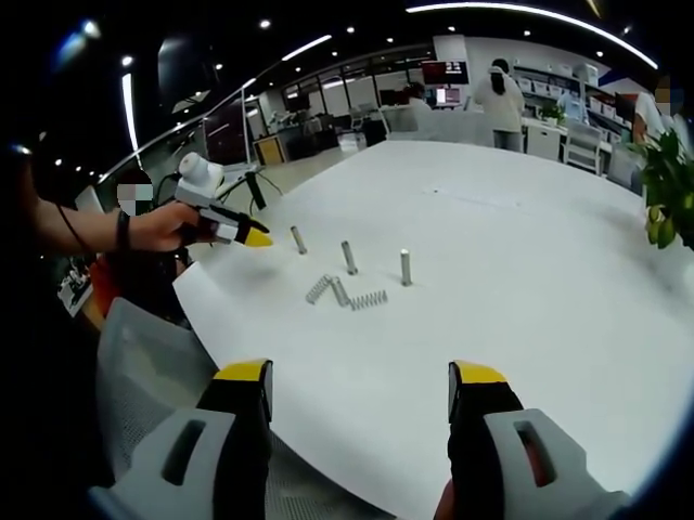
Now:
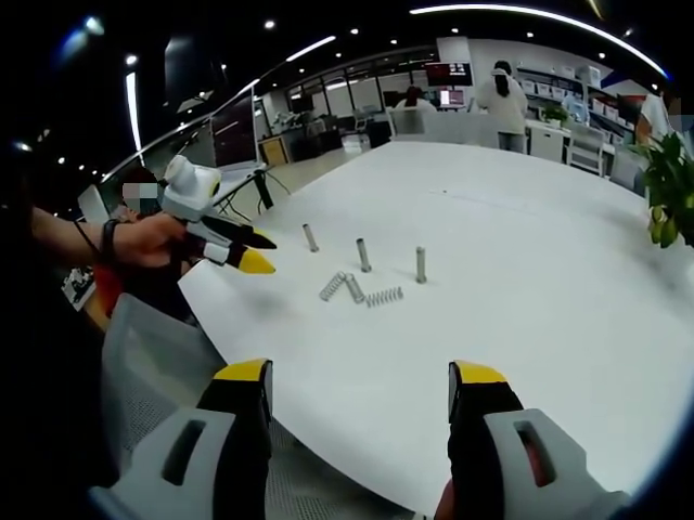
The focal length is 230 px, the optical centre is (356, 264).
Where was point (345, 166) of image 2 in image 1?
[338, 166]
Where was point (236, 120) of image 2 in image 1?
[228, 122]
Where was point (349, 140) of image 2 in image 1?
[346, 139]
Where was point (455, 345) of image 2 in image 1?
[441, 349]
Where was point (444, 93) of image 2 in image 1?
[440, 91]
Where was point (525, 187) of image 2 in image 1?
[519, 186]
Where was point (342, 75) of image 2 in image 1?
[338, 74]
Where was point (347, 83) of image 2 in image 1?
[343, 82]
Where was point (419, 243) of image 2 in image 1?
[406, 245]
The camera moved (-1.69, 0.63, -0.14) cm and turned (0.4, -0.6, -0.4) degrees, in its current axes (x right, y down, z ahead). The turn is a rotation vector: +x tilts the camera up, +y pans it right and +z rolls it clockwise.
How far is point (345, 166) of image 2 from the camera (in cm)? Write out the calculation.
Same point in image 1: (338, 166)
Lens distortion: too large to triangulate
Estimated depth: about 88.5 cm
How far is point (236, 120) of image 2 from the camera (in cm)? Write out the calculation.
Same point in image 1: (228, 122)
Lens distortion: too large to triangulate
Estimated depth: about 51.4 cm
